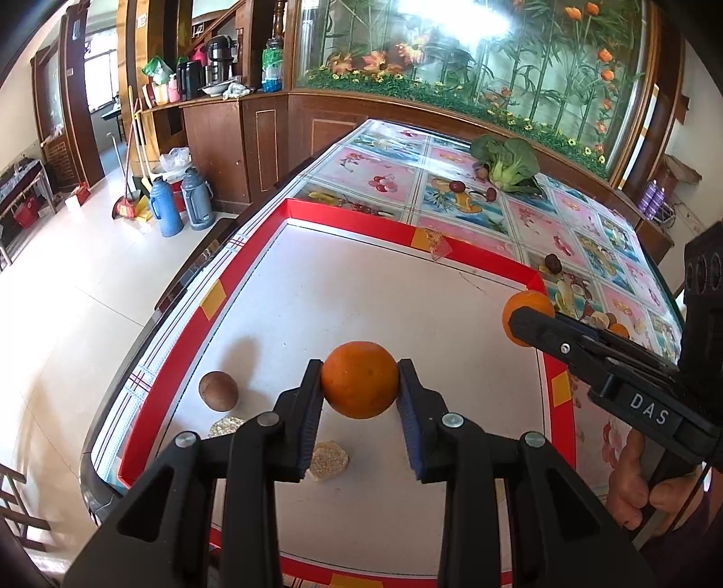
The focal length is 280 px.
Measured point to point, the surface at (455, 166) and the surface at (373, 116) are 34.4 in apart.
The surface at (564, 282) is at a depth of 10.9 in.
The distance between the camera and the surface at (455, 166) comes out to 18.0 in.
Measured in 3D, the distance from the surface at (190, 188) to the surface at (397, 277) is 57.8 in.
Relative to the camera, the surface at (397, 277) sits at a depth of 9.2 in.
The picture puts the surface at (190, 188) at a depth of 47.8 in.
